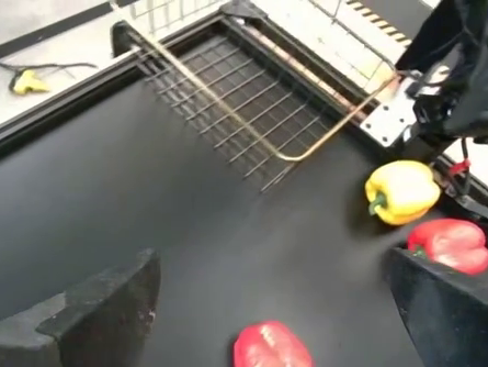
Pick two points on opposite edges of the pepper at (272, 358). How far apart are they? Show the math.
Actual span: about 7.3 cm
Edge pixels: (233, 358), (311, 358)
Span in the image = 311 - 233 = 78 px
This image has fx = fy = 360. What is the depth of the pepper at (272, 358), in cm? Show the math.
Depth = focal length * actual span / span in the image = 360 * 7.3 / 78 = 33.7 cm
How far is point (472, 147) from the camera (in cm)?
56.8
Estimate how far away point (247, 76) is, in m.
0.543
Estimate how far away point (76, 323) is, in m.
0.063
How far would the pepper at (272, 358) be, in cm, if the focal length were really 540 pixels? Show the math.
Depth = focal length * actual span / span in the image = 540 * 7.3 / 78 = 50.5 cm
